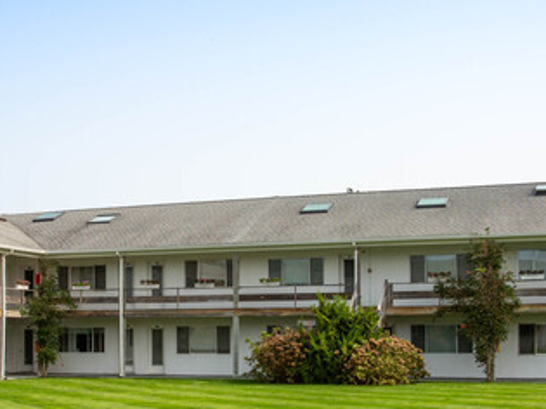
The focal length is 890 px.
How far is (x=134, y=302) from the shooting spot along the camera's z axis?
112 ft

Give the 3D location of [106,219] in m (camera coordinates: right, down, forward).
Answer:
(-7.22, 0.65, 38.47)

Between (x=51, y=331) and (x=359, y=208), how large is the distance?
42.0 feet

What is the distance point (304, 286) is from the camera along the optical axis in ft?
108

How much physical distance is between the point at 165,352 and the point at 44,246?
6688 millimetres

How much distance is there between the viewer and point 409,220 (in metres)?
32.4

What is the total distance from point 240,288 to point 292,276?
2009 mm

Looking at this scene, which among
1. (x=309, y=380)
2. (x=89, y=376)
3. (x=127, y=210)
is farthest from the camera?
(x=127, y=210)

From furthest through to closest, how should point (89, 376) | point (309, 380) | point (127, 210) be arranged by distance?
point (127, 210) → point (89, 376) → point (309, 380)

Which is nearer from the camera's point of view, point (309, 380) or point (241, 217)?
point (309, 380)

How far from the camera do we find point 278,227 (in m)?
33.8

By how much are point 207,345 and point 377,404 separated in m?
16.4

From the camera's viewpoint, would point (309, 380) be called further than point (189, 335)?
No

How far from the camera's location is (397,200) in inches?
1391

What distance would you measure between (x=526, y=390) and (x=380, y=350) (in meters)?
5.31

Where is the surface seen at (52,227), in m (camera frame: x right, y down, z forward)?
(-9.59, 1.03, 38.59)

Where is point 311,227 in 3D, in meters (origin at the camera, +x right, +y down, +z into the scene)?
(1.43, 0.89, 33.23)

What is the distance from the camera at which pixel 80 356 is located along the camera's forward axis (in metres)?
35.4

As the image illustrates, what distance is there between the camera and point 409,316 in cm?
3082

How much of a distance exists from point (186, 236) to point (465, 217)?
10547mm

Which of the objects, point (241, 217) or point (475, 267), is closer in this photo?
point (475, 267)

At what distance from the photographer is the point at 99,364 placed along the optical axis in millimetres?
35043

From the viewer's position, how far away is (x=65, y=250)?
34742mm
